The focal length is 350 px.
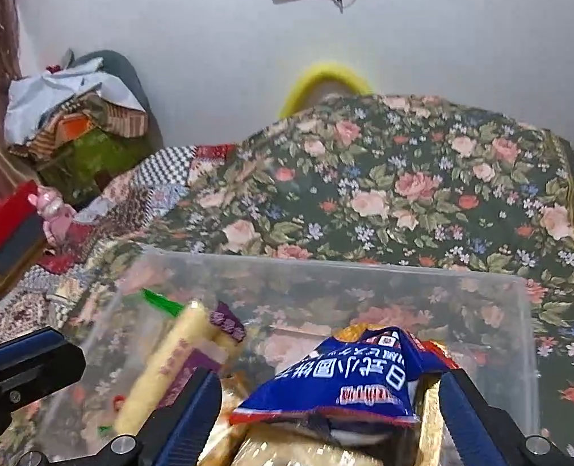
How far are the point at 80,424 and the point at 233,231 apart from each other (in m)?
0.269

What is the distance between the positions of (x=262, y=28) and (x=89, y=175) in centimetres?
95.1

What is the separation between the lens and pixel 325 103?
711 mm

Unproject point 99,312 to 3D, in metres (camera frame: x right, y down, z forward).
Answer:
(-0.201, 0.075, 0.327)

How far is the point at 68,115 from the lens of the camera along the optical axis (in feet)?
4.187

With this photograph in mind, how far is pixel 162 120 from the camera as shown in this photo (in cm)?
166.8

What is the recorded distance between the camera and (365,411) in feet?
0.415

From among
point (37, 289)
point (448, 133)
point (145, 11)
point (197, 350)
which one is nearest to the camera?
point (197, 350)

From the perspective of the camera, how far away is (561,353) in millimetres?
191

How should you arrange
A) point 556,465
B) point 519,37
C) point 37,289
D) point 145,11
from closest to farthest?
1. point 556,465
2. point 37,289
3. point 519,37
4. point 145,11

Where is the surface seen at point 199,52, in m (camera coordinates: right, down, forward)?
(-0.408, -0.823, 1.410)

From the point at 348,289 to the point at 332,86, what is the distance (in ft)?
4.405

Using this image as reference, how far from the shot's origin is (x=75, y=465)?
0.062m

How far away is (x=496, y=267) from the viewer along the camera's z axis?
13.56 inches

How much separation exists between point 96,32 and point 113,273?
1.710 meters

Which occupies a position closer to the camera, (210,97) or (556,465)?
(556,465)

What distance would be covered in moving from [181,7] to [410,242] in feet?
4.904

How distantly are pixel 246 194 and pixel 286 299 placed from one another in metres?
0.286

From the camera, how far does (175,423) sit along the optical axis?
3.15 inches

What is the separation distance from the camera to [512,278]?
160 millimetres

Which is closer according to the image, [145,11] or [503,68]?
[503,68]

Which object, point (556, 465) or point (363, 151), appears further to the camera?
point (363, 151)

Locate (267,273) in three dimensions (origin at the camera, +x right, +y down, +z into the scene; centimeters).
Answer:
(-1.2, 2.5, 21.9)
